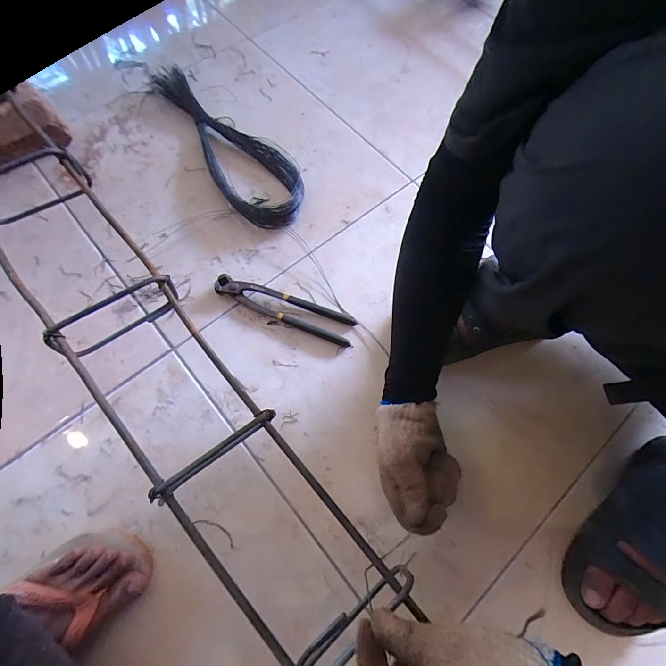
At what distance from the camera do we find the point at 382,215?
600 mm

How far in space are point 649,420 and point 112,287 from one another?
2.626ft

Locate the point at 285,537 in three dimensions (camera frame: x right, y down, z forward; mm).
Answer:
(-58, 252, 426)

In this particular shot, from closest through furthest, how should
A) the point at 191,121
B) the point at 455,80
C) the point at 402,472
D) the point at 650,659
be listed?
the point at 402,472 → the point at 650,659 → the point at 191,121 → the point at 455,80

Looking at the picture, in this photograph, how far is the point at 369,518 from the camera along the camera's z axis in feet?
1.424

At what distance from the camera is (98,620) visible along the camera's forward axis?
0.368 metres

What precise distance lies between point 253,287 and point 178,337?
0.130m

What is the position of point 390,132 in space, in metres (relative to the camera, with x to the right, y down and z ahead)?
(0.111, -0.388, 0.668)

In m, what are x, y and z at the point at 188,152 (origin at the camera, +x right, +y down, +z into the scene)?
(-0.249, -0.312, 0.597)

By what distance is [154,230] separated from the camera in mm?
558

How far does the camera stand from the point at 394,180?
631 mm

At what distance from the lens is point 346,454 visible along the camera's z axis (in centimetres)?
46.1

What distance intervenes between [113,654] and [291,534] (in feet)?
0.700

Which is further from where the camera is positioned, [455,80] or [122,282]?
[455,80]

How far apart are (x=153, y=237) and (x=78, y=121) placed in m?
0.283

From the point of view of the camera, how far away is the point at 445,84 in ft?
2.433

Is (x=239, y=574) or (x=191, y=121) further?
(x=191, y=121)

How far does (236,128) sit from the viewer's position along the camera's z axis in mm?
622

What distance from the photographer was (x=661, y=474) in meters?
0.396

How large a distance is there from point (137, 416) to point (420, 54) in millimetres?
875

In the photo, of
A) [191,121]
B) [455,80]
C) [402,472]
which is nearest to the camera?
[402,472]

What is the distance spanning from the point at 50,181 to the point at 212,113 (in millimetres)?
298

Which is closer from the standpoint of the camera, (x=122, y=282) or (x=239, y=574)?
(x=239, y=574)
